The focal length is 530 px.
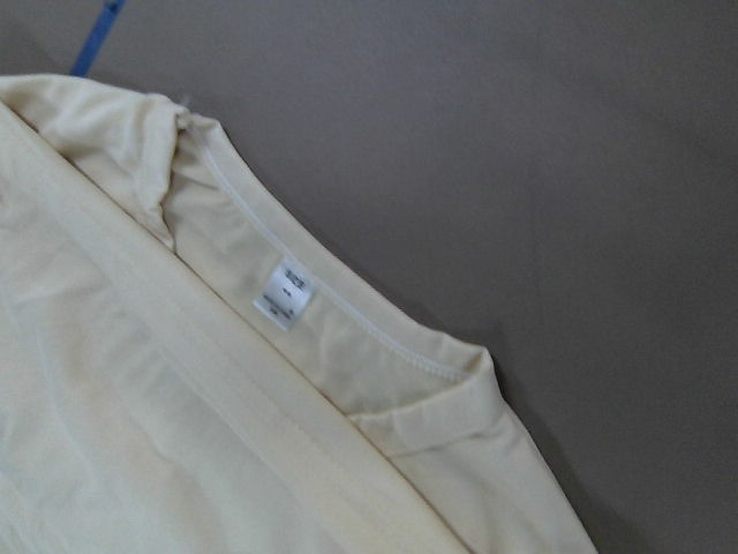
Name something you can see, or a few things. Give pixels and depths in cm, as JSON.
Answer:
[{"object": "label", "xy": [284, 293], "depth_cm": 24.7}]

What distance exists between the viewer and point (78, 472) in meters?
0.285

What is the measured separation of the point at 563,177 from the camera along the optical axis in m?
0.195

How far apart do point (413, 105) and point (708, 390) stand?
0.494 feet

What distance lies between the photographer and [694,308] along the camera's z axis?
0.613 feet

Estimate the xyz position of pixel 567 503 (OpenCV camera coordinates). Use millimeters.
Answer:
(77, 89, 207)

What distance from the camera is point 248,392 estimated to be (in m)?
0.243

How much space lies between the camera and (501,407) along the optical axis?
21.1 centimetres

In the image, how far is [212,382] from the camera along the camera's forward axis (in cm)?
25.0

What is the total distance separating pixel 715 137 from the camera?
173mm

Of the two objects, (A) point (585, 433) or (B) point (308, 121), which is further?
(B) point (308, 121)

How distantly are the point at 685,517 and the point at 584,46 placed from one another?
0.174 meters

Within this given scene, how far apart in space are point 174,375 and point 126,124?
4.91 inches

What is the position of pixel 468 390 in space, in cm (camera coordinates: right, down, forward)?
(3.9, 4.6, 21.4)

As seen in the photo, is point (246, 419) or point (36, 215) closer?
point (246, 419)

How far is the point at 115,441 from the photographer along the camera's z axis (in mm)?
278

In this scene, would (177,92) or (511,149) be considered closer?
(511,149)

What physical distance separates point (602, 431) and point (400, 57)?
164mm
